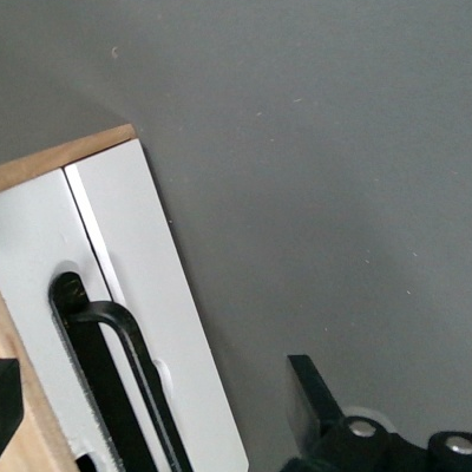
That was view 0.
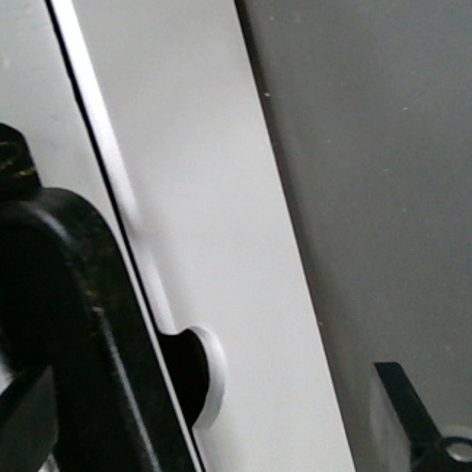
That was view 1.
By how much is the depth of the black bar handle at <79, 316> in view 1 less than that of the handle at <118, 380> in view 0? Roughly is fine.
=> 12 centimeters
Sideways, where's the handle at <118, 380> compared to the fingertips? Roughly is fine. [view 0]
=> left: 3 centimeters
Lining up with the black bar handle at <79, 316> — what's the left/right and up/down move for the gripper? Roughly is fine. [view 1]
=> left: 4 centimeters, up: 3 centimeters
